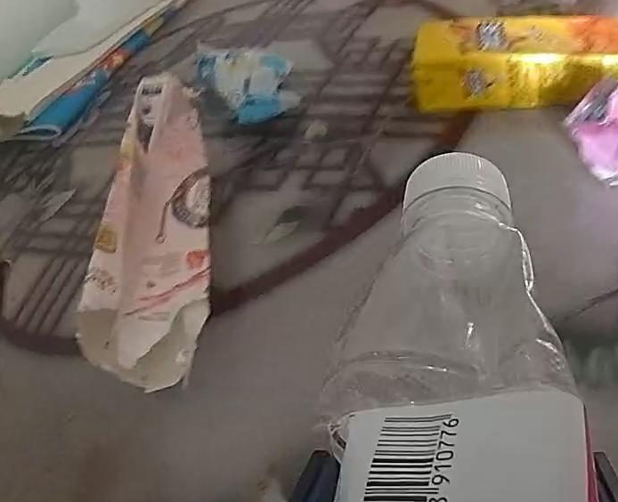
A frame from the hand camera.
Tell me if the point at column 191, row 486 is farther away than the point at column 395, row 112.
No
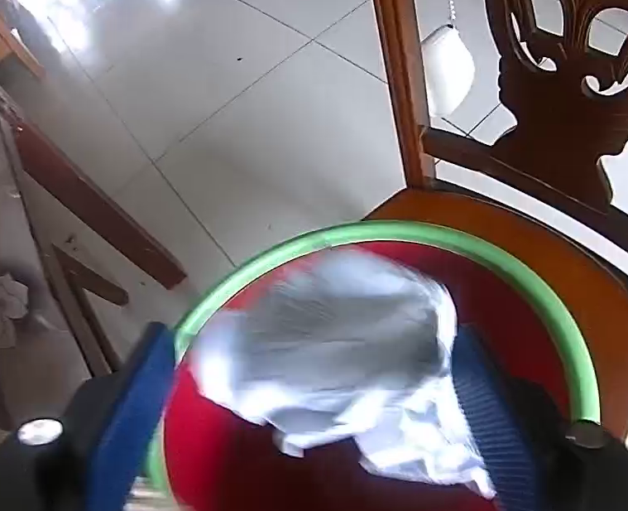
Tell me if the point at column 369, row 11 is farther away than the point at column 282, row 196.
Yes
